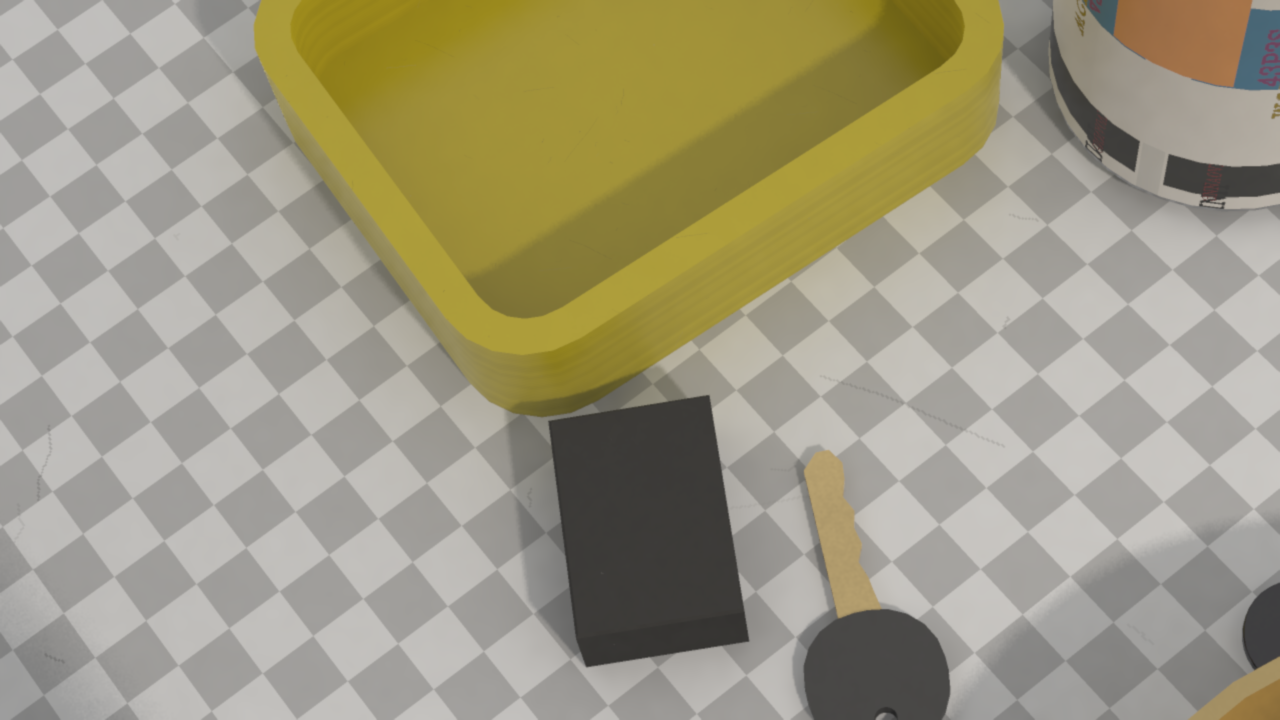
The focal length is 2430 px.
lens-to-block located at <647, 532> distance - 17 inches
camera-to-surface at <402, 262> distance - 17 inches
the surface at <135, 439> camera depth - 18 inches
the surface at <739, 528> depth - 17 inches
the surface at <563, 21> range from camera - 19 inches
